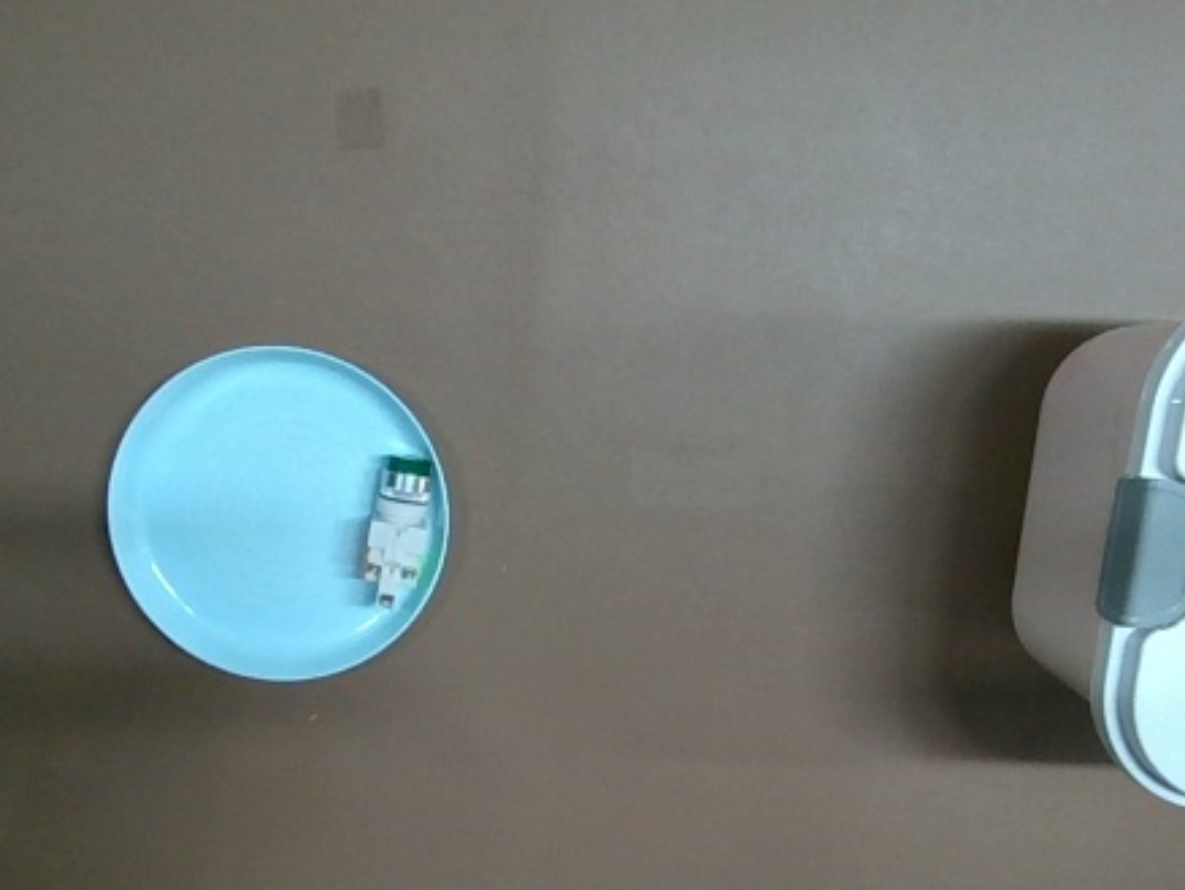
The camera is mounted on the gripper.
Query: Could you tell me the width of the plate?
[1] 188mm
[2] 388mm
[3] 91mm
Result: 1
